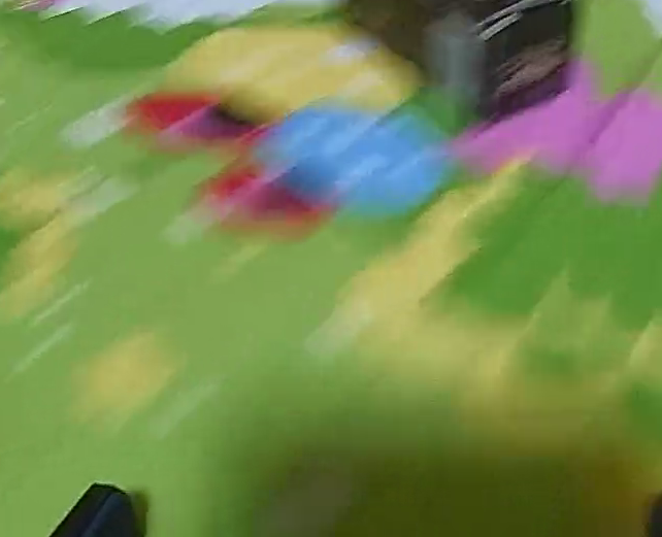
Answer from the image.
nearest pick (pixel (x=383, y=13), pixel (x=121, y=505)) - pixel (x=121, y=505)
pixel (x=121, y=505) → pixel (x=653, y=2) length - 21 cm
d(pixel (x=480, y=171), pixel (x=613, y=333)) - 6 cm
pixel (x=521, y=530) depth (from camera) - 10 cm
